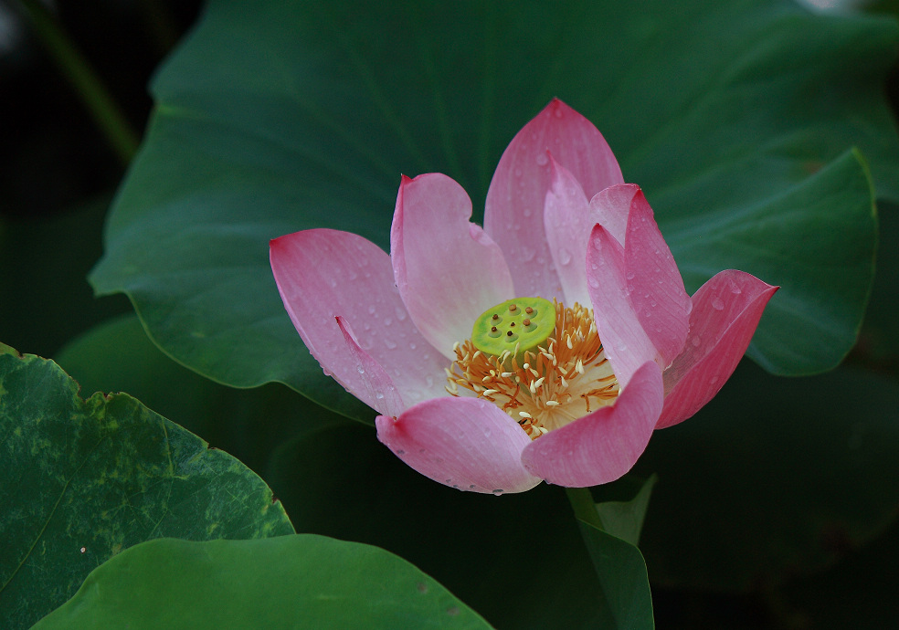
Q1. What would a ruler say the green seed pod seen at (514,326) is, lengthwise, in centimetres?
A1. Best guess, 3.0 centimetres.

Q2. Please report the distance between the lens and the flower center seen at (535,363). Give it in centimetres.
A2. That's 37.9 centimetres.

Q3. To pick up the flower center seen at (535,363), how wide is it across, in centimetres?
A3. I'd put it at 5.7 centimetres.

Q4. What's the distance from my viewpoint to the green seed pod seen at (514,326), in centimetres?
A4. That's 37.5 centimetres.

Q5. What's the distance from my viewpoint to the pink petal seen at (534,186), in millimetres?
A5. 400 millimetres, roughly.

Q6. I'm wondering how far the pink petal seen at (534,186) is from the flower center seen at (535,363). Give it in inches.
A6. About 2.6 inches.

